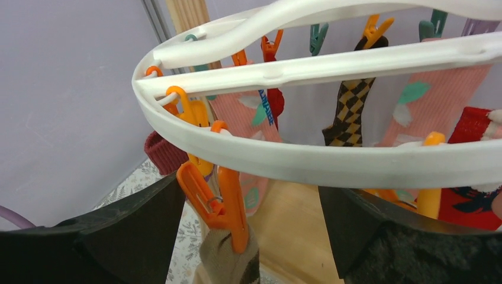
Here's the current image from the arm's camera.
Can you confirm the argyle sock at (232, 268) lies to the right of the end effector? no
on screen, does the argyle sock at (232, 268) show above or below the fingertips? below
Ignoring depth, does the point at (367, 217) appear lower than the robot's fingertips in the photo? yes
